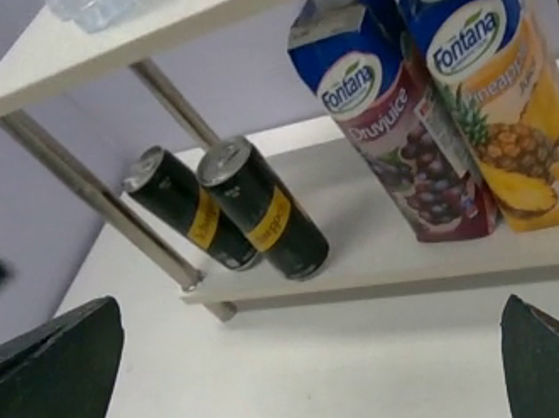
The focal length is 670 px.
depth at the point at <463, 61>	16.2 in
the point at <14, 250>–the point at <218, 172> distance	21.0 in
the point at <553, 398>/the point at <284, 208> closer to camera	the point at <553, 398>
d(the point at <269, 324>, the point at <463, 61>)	15.7 in
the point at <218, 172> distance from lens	21.9 in
